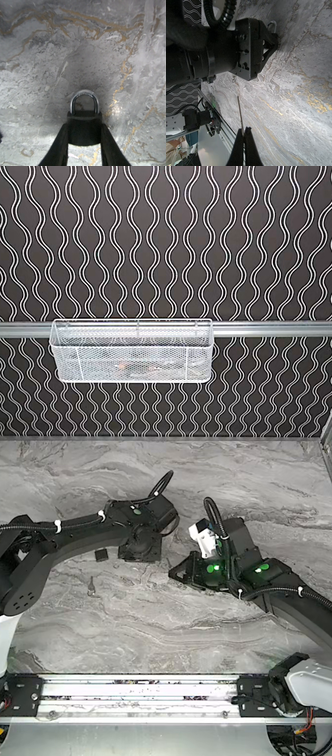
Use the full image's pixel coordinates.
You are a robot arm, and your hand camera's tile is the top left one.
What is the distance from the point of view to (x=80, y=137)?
80mm

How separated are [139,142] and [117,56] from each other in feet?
0.296

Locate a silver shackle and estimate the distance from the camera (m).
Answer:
[85, 99], 0.091 m

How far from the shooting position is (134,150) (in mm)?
105

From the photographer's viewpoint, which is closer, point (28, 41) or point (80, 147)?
point (28, 41)

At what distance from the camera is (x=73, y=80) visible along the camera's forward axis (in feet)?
0.283

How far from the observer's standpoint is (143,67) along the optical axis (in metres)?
0.080

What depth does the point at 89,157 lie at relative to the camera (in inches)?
4.33

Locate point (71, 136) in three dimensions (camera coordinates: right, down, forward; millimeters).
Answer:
(-9, 42, 82)

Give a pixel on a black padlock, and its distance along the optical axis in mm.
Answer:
(84,129), 80 mm

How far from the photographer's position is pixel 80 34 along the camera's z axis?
0.075 m

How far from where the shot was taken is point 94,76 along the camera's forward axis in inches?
3.31

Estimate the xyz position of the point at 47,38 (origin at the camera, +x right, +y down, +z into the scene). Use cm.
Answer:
(-3.0, -3.5, 7.7)

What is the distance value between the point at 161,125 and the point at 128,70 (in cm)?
6.6

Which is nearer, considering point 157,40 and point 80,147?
point 157,40

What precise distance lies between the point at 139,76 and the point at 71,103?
66mm

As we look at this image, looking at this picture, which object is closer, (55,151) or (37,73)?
(55,151)

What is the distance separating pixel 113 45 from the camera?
0.250 ft

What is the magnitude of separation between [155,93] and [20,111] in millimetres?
132
